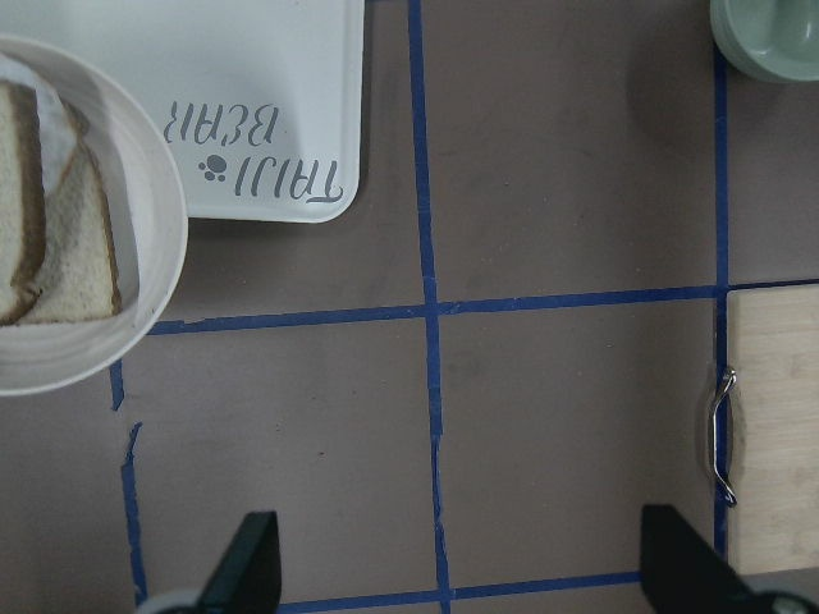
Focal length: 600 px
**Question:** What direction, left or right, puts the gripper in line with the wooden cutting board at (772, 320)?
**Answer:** right

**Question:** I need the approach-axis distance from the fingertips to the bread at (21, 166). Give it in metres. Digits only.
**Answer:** 0.193

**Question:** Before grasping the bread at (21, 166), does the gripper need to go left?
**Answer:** Yes

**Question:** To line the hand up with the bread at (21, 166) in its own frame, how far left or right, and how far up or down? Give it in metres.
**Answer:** left by 0.237 and up by 0.118

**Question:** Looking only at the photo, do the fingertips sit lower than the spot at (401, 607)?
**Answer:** No

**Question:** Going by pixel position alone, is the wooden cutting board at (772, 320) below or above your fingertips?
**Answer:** Above

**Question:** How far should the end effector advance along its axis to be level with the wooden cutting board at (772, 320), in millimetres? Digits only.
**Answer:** 314

